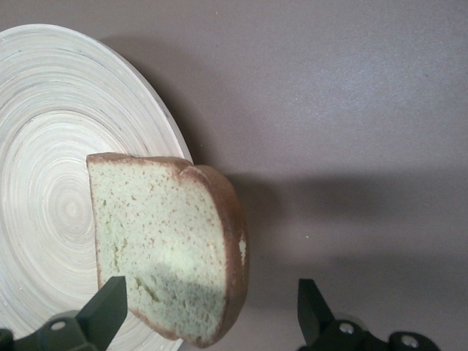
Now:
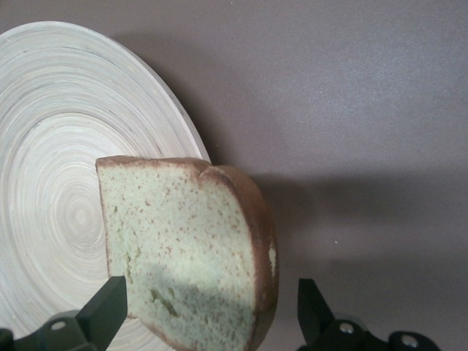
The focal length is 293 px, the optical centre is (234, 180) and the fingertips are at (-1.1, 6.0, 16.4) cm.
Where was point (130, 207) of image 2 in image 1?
[118, 201]
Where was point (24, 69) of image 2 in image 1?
[19, 67]
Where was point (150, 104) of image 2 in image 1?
[138, 106]
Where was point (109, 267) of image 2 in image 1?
[97, 257]
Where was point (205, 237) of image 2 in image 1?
[183, 229]
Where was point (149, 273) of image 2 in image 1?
[134, 262]
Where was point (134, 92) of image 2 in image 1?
[123, 94]
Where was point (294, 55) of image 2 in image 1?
[273, 64]
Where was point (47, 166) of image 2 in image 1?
[40, 160]
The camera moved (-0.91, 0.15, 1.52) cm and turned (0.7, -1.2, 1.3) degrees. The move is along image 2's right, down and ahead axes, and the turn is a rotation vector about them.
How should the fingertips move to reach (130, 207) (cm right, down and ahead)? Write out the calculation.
Match in image 1: (118, 201)
Lens distortion: small
With the camera's turn undone = (118, 201) rotated by (-0.7, 1.2, -1.3) degrees = (125, 207)
Shift in x = 125 - 130 = -5 px, too small to triangulate
Depth ≈ 18.1 cm
Right of the camera = (x - centre x) × depth / focal length = (130 - 234) × 18.1 / 293 = -6.4 cm
Down from the camera = (y - centre y) × depth / focal length = (207 - 180) × 18.1 / 293 = 1.7 cm
Offset = (right, down, depth) - fingertips = (-6.4, 1.7, 18.1) - (-1.1, 6.0, 16.4) = (-5.3, -4.3, 1.7) cm
Is that point where the fingertips would close? no
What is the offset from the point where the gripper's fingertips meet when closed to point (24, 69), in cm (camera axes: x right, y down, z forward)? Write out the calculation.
Match in image 1: (19, 67)
Lens distortion: small
With the camera's turn undone = (19, 67) rotated by (-0.7, 1.2, -1.3) degrees = (27, 77)
Shift in y = 77 - 69 = 8 px, too small to triangulate
Depth ≈ 22.0 cm
Right of the camera ≈ -16.0 cm
Down from the camera ≈ -8.4 cm
Offset = (right, down, depth) - fingertips = (-16.0, -8.4, 22.0) - (-1.1, 6.0, 16.4) = (-14.9, -14.4, 5.6) cm
Is that point where the fingertips would close? no
